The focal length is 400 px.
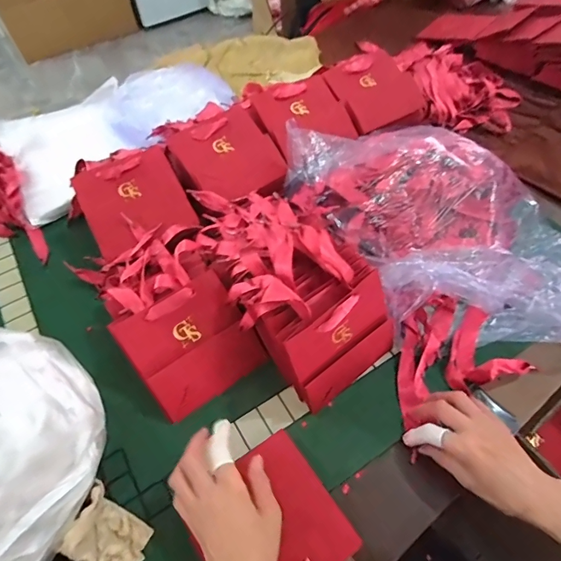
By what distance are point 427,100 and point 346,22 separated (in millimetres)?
570

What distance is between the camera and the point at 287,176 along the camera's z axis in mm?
629

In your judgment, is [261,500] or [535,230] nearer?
[261,500]

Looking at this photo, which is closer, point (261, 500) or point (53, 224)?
point (261, 500)

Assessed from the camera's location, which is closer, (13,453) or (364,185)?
(13,453)

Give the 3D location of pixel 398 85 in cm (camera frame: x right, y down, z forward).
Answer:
(21.2, -35.1, 72.4)

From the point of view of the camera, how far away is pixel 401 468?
46.5 cm

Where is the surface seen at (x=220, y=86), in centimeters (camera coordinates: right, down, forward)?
(-11.8, -38.1, 79.1)

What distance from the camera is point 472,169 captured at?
54.5 centimetres

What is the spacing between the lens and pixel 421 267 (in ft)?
1.521

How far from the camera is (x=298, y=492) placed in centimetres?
42.9

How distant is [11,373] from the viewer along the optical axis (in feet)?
1.103

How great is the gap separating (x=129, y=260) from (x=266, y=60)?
624 mm

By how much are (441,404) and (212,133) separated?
500 mm

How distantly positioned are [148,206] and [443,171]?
1.371ft

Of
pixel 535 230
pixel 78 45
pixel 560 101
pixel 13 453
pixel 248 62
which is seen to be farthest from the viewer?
pixel 78 45

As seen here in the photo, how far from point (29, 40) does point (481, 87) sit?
79.06 inches

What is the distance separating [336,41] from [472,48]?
0.433m

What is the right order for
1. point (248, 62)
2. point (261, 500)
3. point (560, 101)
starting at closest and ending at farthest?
point (261, 500) → point (560, 101) → point (248, 62)

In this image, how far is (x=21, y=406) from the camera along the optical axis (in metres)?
0.339

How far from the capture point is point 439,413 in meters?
0.438

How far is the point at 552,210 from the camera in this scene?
65.4 cm

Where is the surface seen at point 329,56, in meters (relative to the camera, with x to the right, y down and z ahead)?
(0.151, -0.683, 1.229)
